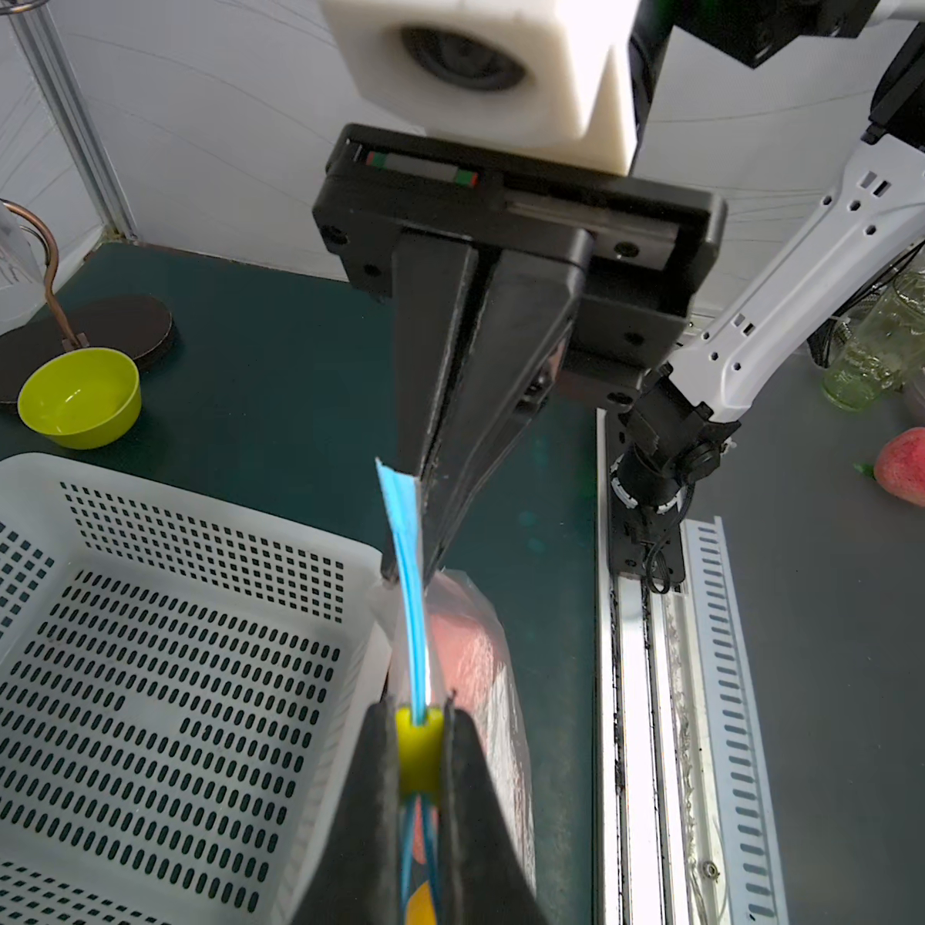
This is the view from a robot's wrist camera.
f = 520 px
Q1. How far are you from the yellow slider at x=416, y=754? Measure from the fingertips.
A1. Around 10 mm, I'd say.

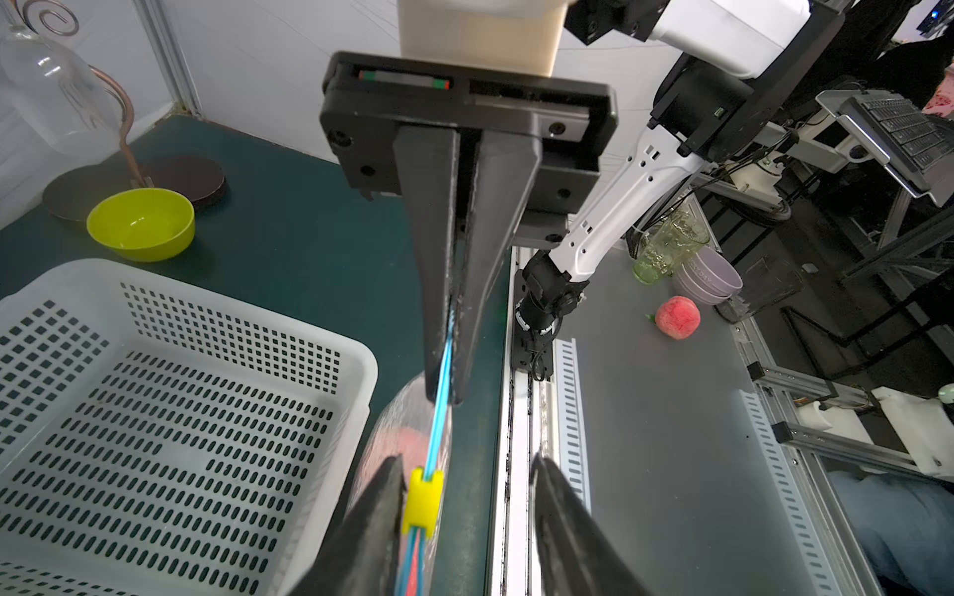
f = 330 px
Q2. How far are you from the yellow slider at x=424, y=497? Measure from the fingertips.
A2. Around 15 mm, I'd say.

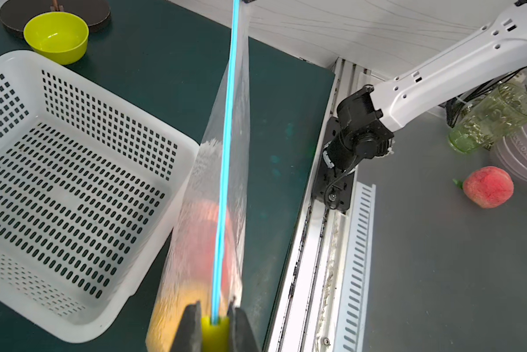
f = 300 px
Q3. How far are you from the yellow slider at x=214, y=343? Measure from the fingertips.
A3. Around 11 mm, I'd say.

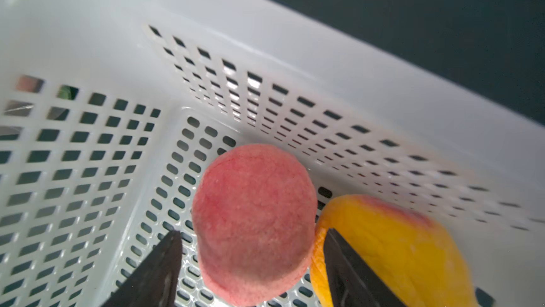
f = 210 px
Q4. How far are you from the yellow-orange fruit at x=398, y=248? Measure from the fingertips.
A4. Around 62 mm, I'd say.

